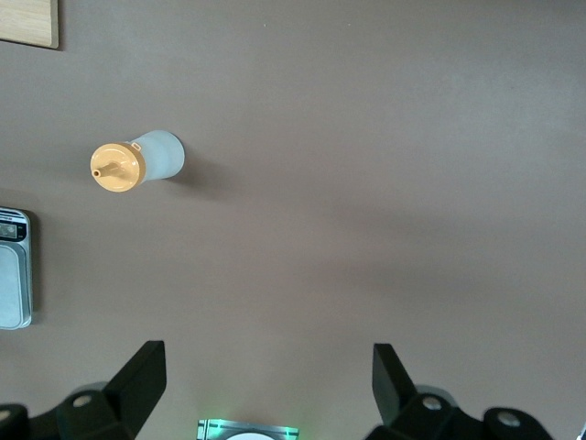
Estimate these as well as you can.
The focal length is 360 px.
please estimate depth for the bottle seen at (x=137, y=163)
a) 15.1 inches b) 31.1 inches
a

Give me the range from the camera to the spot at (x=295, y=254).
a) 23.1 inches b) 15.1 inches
a

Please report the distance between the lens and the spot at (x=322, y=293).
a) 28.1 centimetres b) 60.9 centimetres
b

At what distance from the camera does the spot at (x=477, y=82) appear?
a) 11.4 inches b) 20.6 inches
b

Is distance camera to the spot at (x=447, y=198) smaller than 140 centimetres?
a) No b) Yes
b

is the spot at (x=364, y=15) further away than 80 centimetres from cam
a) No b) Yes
a

